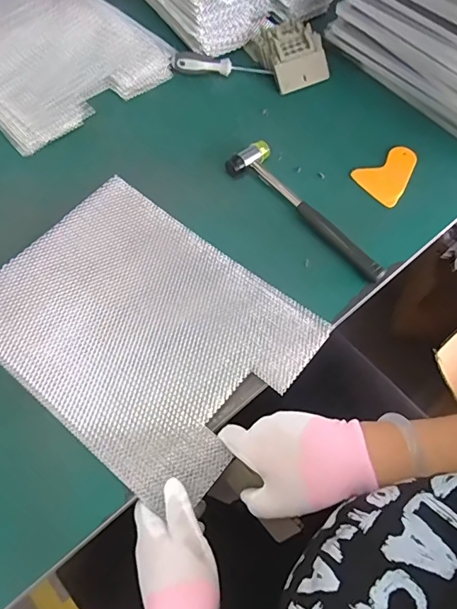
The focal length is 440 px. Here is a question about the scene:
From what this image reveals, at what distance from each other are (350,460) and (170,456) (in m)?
0.167

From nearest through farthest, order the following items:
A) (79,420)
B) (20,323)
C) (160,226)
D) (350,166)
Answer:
(79,420) < (20,323) < (160,226) < (350,166)

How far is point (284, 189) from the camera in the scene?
1.836 ft

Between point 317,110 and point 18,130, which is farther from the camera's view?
point 317,110

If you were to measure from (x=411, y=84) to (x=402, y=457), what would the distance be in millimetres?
524

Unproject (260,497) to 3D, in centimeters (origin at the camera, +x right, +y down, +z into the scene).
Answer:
(2.8, 16.9, 38.7)

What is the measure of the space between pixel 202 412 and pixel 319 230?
0.261m

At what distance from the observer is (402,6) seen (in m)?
0.574

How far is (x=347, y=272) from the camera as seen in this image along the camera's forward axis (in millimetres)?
530

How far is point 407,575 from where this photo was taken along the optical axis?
0.862ft

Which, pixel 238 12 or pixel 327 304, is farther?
pixel 238 12

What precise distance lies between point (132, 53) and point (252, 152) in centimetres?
25.9

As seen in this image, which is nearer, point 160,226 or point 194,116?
point 160,226

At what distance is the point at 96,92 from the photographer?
0.629 meters

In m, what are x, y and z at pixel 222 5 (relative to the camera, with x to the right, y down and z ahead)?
(-0.008, -0.416, 0.612)

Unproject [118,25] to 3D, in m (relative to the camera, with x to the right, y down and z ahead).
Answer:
(-0.170, -0.431, 0.680)

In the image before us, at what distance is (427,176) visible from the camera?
588mm

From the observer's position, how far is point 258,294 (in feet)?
1.614

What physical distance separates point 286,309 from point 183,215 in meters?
0.230

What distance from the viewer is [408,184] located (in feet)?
1.896

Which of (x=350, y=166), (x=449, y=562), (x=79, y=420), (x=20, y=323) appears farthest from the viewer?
(x=350, y=166)

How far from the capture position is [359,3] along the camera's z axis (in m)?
0.612

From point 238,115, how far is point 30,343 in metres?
0.424
